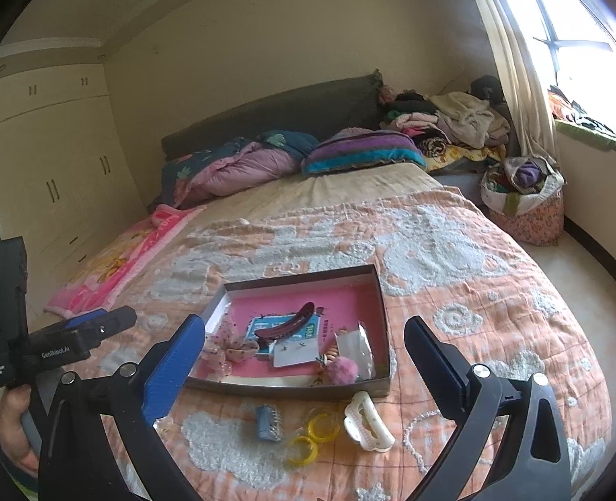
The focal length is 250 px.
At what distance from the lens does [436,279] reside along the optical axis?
390 mm

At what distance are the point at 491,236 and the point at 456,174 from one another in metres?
1.16

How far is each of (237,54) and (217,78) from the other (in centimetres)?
30.5

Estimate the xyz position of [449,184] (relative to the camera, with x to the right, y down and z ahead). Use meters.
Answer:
(0.913, -0.420, 1.363)

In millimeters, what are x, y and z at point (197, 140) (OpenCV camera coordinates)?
(-1052, -1049, 2016)

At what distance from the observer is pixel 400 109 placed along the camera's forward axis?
57.99 inches

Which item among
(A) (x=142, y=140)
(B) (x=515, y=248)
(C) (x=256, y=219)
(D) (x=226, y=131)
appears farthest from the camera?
(A) (x=142, y=140)

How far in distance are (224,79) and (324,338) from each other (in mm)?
2485

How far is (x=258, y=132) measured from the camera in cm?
193.7

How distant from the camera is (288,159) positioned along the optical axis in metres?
1.34

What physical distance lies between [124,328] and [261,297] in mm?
322

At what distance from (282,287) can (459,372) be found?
40.8cm

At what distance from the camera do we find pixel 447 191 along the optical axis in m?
0.66

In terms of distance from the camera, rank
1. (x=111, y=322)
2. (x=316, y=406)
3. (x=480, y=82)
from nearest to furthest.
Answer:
(x=111, y=322) < (x=316, y=406) < (x=480, y=82)

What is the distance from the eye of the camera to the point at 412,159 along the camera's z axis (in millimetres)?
1115

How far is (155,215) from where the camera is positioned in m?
1.26

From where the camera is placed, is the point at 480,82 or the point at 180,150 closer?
the point at 480,82

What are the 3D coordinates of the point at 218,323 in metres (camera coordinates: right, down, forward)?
(-0.167, 0.137, 0.427)

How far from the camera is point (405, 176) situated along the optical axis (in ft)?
3.02

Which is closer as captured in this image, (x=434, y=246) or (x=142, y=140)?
(x=434, y=246)

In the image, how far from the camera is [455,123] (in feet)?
4.12

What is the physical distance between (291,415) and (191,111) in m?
2.66
